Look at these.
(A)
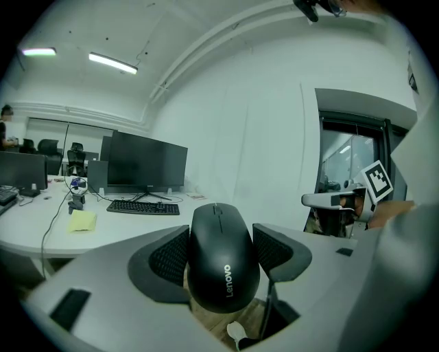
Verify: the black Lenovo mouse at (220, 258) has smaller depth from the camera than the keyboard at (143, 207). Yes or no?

yes

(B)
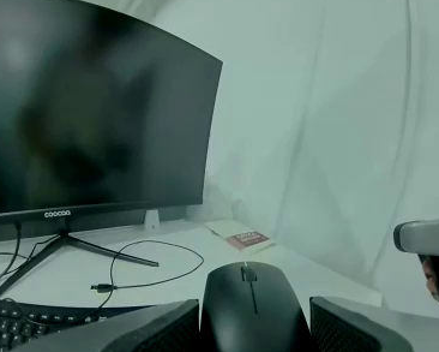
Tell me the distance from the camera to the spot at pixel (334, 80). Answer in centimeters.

45.2

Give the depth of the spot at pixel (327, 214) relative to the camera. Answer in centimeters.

42.5

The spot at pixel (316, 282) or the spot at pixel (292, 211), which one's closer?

spot at pixel (316, 282)

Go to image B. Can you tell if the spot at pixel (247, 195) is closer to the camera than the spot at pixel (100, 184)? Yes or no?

no

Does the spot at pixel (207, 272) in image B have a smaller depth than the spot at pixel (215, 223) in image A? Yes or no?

no

